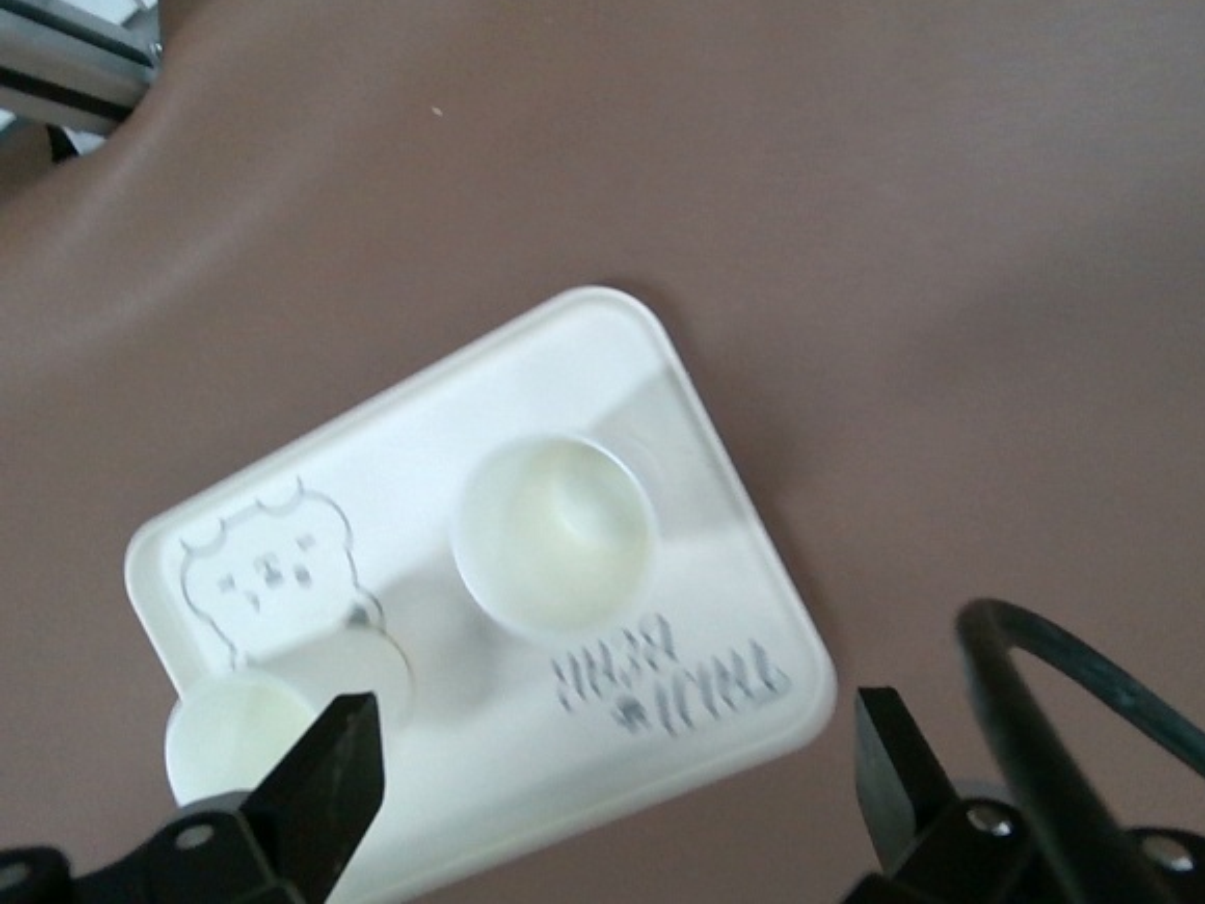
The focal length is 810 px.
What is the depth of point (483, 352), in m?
0.370
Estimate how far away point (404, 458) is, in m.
0.383
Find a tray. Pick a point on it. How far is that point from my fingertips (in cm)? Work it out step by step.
Where the fingertips would meet: at (616, 701), depth: about 16.4 cm
Tray: at (624, 352), depth: about 35.8 cm
Forward = object depth - fingertip depth = 35.8 - 16.4 = 19.4 cm
Right of the fingertips: about -0.9 cm
Down from the fingertips: about -8.5 cm
Total distance = sqrt(forward^2 + right^2 + down^2) = sqrt(19.4^2 + (-0.9)^2 + (-8.5)^2) = 21.2 cm
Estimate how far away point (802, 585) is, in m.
0.355
